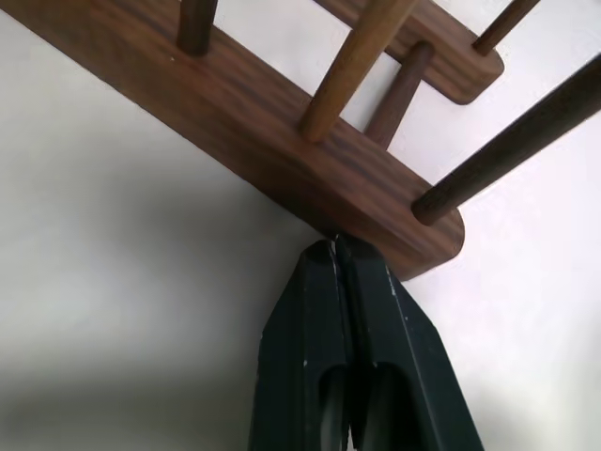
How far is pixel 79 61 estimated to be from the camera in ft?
0.322

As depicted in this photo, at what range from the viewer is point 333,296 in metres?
0.068

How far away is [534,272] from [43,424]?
139 millimetres

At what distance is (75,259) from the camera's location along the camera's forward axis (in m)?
0.081

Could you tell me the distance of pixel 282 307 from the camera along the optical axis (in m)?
0.070

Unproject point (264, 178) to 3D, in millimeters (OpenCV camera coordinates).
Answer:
(-8, -12, 99)

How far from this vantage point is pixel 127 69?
0.093 meters

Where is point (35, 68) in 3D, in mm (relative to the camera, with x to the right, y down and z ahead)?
(-66, -40, 94)

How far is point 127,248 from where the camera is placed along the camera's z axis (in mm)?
85

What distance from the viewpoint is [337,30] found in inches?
5.92

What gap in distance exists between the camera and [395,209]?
9.3 cm

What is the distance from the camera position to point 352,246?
0.086 meters

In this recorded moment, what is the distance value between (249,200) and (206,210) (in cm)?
1.2

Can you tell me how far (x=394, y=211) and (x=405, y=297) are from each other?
0.029 m

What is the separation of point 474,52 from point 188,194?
0.430ft

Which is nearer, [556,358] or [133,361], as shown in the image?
[133,361]

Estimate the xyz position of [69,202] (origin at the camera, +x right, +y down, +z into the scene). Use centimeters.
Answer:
(-5.2, -0.5, 8.4)

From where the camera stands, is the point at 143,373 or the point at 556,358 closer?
the point at 143,373

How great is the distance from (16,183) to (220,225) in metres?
0.046

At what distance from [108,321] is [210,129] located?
0.167 ft
